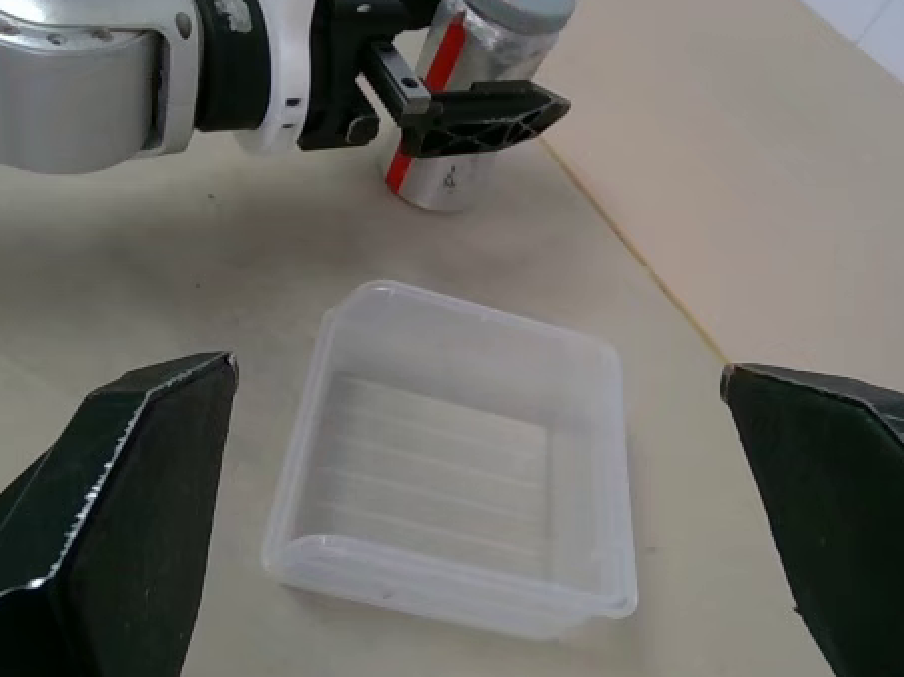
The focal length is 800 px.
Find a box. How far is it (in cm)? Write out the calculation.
Position in the image: (454, 465)
Edge pixels: (294, 423), (630, 503)
Apparent size = √((630 − 294)² + (503 − 423)²) = 345 px
Physical size ≈ 12.0 cm
Depth = focal length × physical size ÷ apparent size = 800 × 12.0 ÷ 345 = 27.8 cm
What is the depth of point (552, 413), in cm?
32.0
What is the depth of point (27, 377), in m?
0.266
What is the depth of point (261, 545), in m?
0.253
